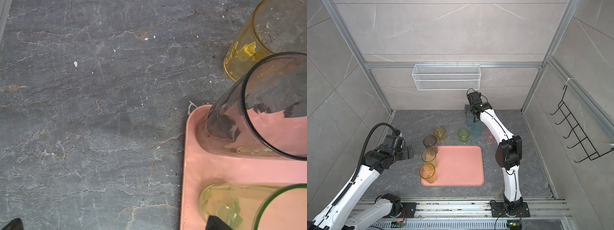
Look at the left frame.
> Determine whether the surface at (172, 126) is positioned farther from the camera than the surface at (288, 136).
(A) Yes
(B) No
A
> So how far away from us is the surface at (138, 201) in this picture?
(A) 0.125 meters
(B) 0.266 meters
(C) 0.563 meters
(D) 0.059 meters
B
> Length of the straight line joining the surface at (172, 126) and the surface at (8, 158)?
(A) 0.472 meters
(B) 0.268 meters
B
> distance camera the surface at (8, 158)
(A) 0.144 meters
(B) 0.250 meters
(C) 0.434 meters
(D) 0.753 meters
B
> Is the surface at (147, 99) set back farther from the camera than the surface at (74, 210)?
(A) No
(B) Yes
B
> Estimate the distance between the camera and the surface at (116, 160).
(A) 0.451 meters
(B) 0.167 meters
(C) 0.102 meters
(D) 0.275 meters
D
